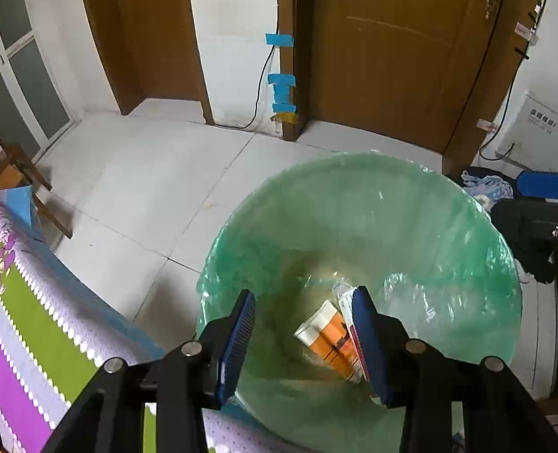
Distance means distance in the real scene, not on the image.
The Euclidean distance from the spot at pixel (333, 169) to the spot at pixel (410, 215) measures 4 in.
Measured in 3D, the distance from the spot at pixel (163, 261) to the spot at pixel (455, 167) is 52 in.
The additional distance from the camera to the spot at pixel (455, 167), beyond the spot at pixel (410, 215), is 29 in.
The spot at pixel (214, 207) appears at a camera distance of 46 in.
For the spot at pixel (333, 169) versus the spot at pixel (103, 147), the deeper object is the spot at pixel (103, 147).
